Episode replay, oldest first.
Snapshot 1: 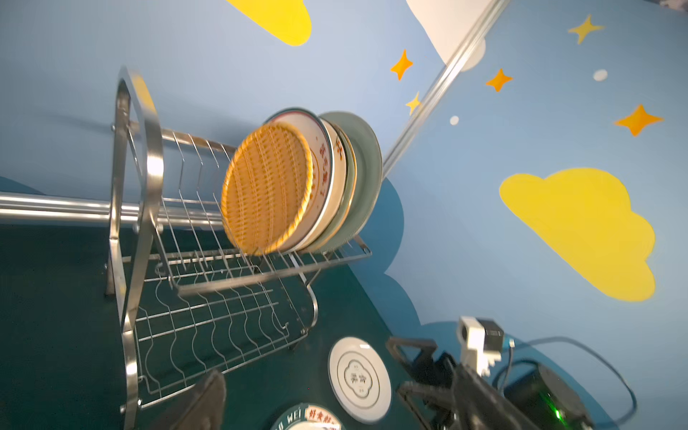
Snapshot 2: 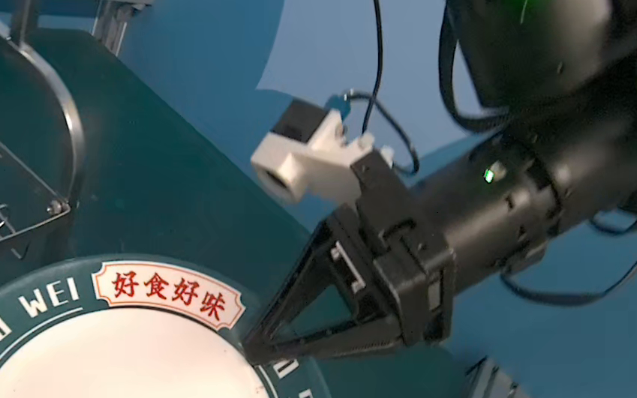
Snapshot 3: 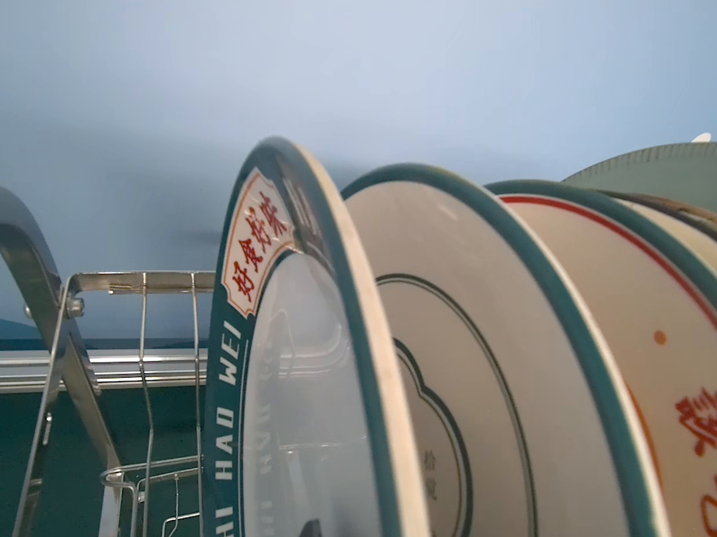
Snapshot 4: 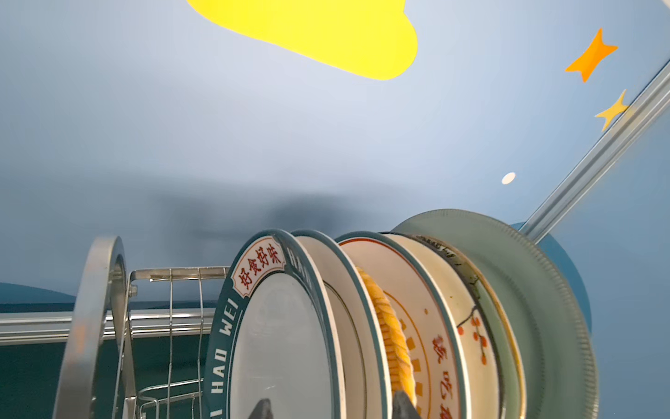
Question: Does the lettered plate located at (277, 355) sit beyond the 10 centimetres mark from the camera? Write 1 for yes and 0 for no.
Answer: 1

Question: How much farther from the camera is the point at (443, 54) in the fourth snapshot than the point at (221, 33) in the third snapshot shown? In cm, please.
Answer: 10.4 centimetres.

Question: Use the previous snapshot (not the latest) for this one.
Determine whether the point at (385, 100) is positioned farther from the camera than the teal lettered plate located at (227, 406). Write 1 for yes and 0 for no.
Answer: 1

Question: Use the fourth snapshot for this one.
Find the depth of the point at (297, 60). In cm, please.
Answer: 33.0 centimetres.

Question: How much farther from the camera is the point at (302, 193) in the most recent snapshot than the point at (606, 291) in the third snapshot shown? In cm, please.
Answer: 33.1 centimetres.

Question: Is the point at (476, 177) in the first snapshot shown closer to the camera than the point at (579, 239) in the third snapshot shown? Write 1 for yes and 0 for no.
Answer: 0

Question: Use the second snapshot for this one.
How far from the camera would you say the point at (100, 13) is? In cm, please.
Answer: 76.2 centimetres.

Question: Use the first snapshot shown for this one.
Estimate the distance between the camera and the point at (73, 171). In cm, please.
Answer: 43.0 centimetres.

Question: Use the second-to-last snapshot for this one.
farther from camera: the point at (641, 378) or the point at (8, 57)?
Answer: The point at (8, 57).

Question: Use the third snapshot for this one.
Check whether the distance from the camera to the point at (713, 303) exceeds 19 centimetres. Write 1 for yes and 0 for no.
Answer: 0

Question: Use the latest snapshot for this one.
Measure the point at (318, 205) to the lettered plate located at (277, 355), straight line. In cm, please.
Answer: 28.2 centimetres.

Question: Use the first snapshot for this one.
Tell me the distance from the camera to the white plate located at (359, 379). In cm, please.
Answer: 62.6 centimetres.

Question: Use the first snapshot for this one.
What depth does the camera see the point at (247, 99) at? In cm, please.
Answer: 49.5 centimetres.

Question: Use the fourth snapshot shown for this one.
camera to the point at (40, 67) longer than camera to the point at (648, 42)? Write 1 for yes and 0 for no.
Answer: 0

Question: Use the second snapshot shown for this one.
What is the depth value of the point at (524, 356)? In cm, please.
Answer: 67.9 centimetres.

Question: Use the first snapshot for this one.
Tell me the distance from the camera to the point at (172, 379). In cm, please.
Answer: 42.2 centimetres.

